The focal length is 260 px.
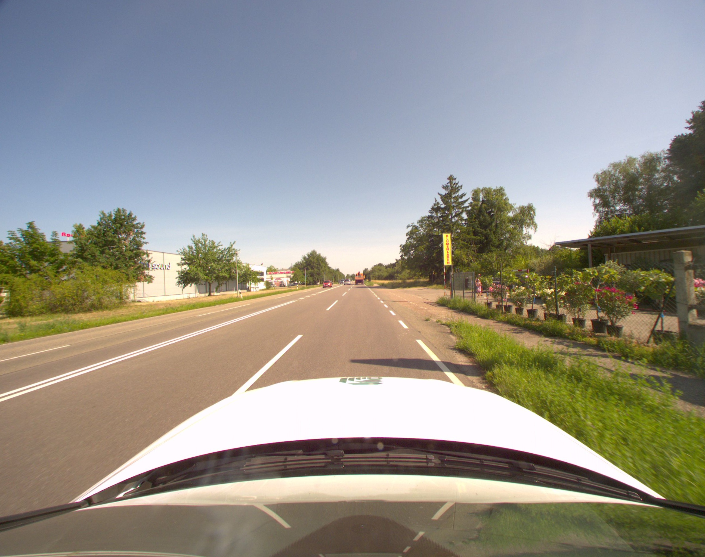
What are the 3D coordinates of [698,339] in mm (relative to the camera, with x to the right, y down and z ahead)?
(5828, 1058, 4502)

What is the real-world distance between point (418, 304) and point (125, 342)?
43.1 ft

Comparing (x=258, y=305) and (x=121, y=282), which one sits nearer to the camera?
(x=258, y=305)

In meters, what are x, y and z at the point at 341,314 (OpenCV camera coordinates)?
(-0.71, 1.61, 11.50)

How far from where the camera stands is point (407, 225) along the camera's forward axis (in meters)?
44.8

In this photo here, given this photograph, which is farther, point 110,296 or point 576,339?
point 110,296

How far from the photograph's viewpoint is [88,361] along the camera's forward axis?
540cm

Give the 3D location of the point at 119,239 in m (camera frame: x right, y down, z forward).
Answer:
(-20.30, -3.13, 22.47)

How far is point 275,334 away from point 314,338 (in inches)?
47.5

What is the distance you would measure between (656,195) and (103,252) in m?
56.9

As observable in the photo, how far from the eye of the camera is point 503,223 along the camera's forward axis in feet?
156

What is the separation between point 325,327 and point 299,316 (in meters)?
3.05

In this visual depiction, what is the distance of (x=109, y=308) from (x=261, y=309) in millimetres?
11908

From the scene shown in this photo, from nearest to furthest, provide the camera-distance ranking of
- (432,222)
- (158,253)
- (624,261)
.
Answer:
(624,261), (432,222), (158,253)

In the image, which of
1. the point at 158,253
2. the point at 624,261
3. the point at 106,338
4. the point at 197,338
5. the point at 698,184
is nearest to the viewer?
the point at 197,338

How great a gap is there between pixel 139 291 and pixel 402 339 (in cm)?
2224

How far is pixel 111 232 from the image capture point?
23.1m

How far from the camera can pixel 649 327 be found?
542 cm

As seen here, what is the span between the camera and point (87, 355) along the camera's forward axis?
5.81 metres

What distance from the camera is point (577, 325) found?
7.27m

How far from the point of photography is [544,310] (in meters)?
8.82

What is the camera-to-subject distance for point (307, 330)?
8.00 meters

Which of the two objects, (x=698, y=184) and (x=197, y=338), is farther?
(x=698, y=184)
